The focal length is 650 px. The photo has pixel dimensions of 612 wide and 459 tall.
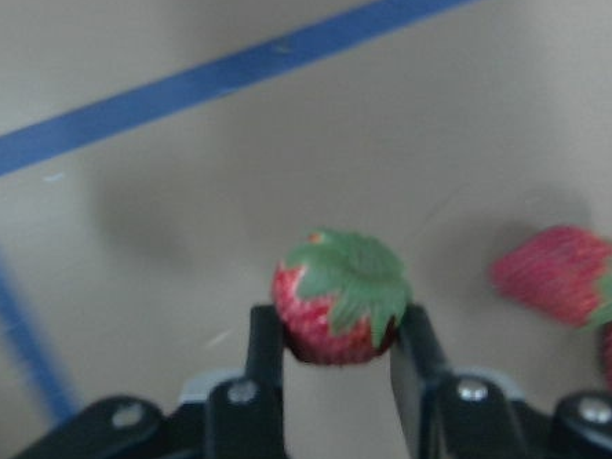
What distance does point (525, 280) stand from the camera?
7.98 inches

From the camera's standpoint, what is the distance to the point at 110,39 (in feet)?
0.516

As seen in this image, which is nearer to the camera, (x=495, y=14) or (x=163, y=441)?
(x=163, y=441)

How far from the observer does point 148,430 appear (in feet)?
0.353

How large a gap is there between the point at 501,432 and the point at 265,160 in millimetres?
99

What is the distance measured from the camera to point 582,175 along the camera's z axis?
207 mm

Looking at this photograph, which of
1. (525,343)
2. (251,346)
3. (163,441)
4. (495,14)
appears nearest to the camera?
(163,441)

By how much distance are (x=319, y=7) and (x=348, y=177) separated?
4.8 centimetres

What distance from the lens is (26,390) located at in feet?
0.577

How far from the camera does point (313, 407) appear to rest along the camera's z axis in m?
0.202

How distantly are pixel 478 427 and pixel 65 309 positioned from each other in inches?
4.51

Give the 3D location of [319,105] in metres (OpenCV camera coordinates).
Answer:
(0.004, -0.034, 0.177)

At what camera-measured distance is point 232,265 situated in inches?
7.17

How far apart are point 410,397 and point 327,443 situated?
7.9cm

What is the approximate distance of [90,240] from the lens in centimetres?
16.9

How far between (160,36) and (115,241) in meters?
0.055

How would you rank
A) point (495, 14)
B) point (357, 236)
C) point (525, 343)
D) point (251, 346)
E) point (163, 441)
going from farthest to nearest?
point (525, 343), point (495, 14), point (357, 236), point (251, 346), point (163, 441)

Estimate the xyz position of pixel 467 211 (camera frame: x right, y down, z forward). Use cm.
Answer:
(5.0, -0.6, 19.9)

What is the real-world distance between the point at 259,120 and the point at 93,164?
45mm

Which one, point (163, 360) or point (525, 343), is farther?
point (525, 343)

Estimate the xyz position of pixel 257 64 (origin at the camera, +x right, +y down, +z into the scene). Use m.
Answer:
(-0.013, -0.044, 0.170)

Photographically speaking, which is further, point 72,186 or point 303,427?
point 303,427

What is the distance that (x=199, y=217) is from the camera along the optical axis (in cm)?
17.6
